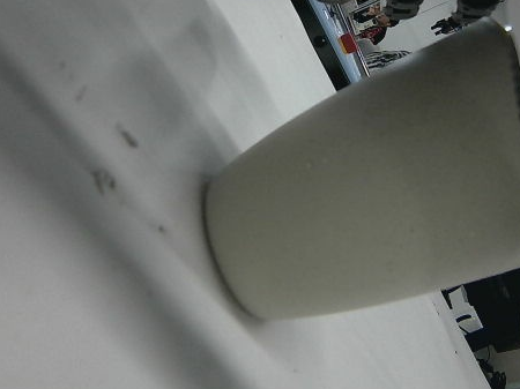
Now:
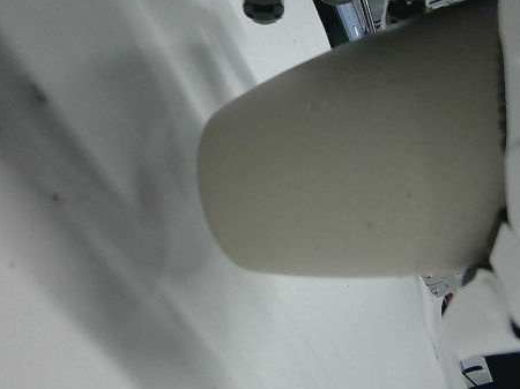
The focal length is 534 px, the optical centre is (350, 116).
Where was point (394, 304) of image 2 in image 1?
hidden
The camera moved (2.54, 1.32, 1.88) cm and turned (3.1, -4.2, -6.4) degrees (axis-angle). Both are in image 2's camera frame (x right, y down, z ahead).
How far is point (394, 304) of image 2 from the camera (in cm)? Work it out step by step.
Match in image 1: hidden, so can't triangulate
Depth ~ 47.3 cm
